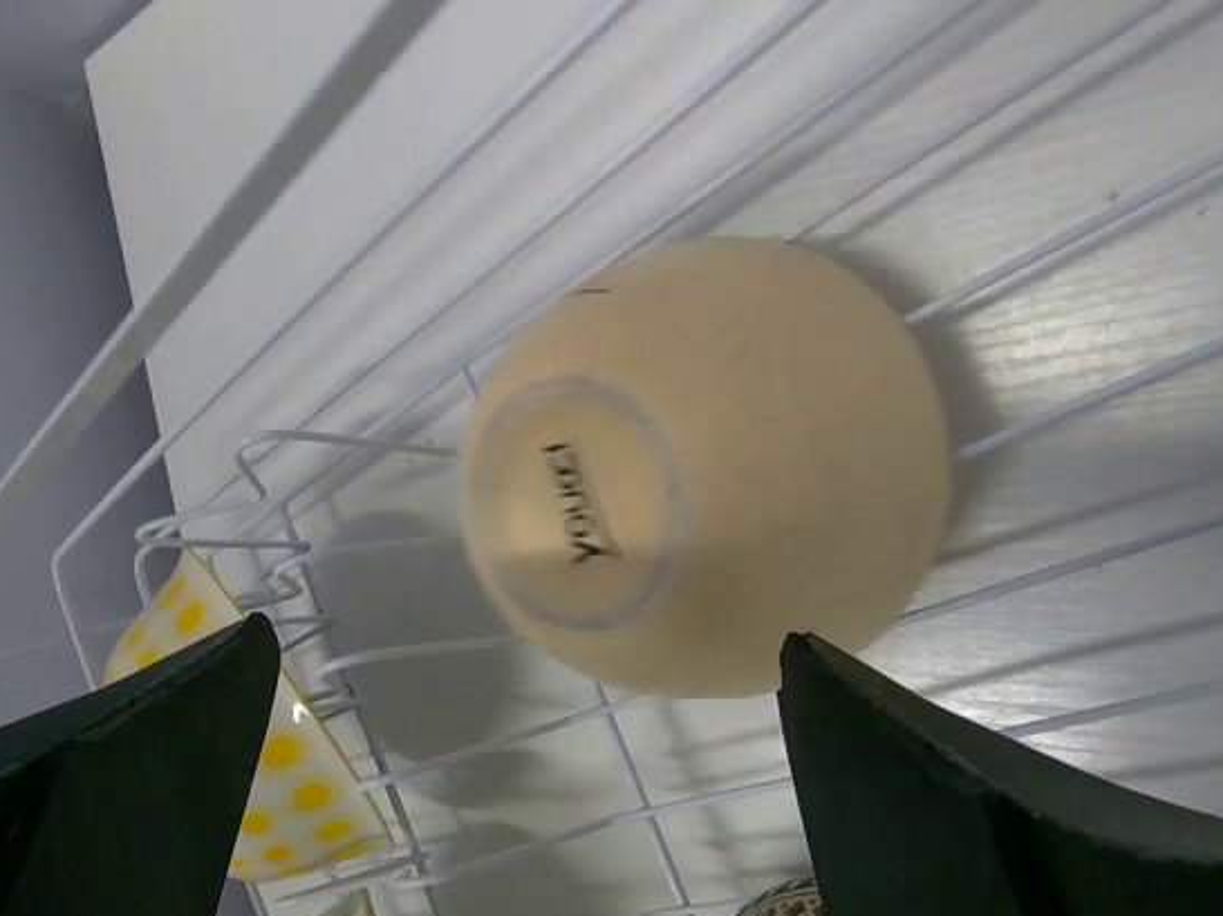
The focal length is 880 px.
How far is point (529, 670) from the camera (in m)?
0.297
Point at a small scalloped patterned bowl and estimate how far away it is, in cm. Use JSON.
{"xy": [307, 818], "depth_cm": 24.9}
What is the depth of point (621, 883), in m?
0.292
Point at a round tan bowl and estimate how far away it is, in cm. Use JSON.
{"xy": [706, 469], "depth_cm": 16.0}
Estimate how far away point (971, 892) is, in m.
0.079
